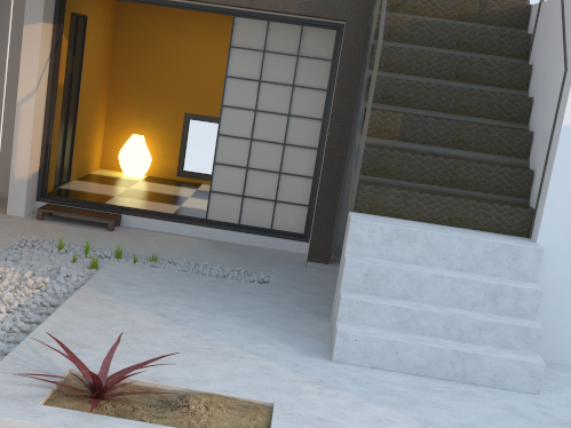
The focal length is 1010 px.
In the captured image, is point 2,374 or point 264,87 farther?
point 264,87

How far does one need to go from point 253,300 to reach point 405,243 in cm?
123

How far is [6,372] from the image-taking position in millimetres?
4654

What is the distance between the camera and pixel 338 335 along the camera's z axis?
5685 mm

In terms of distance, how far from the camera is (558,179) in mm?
6284

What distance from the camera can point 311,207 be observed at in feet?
30.2

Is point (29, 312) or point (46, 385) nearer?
point (46, 385)

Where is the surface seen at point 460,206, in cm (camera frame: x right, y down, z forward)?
(109, -4, 651)

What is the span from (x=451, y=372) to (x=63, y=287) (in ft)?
8.69

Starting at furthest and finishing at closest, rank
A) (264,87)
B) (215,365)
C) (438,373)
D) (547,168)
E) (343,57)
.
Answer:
(264,87), (343,57), (547,168), (438,373), (215,365)

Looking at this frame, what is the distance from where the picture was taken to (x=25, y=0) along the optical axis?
31.0ft

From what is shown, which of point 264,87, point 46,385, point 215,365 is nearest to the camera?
point 46,385

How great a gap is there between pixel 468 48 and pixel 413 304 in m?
2.44

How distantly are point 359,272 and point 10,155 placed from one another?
16.0ft

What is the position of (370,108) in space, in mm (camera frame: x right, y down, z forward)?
(519, -650, 6426)

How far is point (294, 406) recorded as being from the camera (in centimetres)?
483

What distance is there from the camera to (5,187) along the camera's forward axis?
9.71m

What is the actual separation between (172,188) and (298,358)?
231 inches

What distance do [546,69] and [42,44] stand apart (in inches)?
168

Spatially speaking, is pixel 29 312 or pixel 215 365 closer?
pixel 215 365

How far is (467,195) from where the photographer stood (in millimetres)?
6725

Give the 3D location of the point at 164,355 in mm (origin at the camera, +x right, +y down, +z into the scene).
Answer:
(-588, 686, 4846)

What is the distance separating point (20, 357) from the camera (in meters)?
4.90
